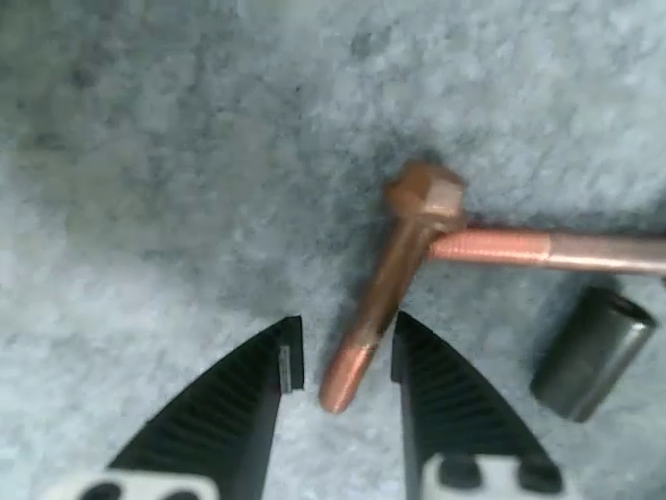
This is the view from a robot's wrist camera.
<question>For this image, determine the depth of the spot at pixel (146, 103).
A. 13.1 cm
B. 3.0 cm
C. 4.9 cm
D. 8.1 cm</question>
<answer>D</answer>
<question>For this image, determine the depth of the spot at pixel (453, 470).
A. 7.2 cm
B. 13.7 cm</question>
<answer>A</answer>
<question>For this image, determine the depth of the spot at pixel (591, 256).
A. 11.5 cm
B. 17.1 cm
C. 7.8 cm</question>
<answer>A</answer>
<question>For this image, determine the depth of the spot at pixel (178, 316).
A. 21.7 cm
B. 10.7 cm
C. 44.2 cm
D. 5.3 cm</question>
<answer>B</answer>
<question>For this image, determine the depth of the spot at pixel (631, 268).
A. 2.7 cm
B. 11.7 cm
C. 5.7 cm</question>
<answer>B</answer>
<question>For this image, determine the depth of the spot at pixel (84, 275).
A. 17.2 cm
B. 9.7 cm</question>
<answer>B</answer>
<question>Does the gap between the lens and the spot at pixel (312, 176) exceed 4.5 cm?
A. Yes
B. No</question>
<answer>A</answer>
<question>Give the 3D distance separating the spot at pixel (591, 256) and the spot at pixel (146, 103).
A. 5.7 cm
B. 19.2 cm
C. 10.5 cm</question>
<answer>C</answer>
